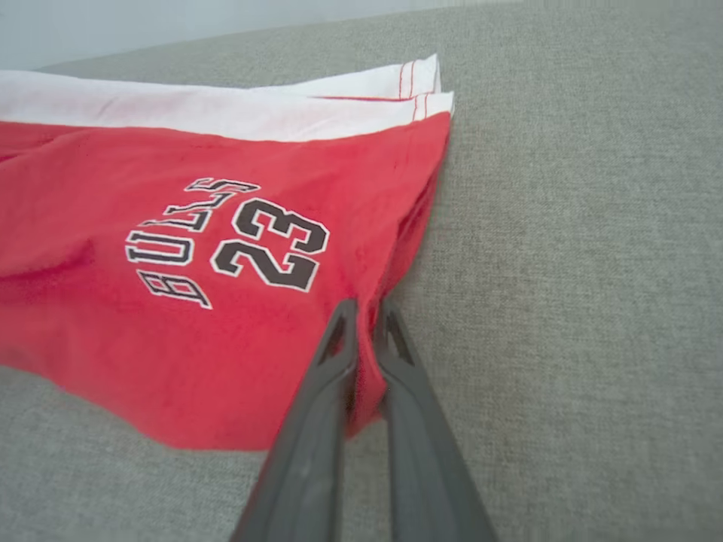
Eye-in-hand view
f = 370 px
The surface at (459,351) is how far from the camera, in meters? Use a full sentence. The distance from the camera to the surface at (459,351) is 0.114 meters.
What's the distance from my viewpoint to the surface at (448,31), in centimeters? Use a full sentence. From where the picture was taken, the surface at (448,31) is about 20.4 centimeters away.
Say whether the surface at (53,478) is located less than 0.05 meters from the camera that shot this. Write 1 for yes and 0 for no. 0
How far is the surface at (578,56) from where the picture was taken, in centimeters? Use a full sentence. The distance from the camera to the surface at (578,56) is 17.0 centimeters.
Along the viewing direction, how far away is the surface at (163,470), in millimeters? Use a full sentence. From the viewpoint of this photo, the surface at (163,470) is 119 millimeters away.
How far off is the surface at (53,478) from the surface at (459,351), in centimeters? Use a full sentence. The Euclidean distance from the surface at (459,351) to the surface at (53,478) measures 14.4 centimeters.
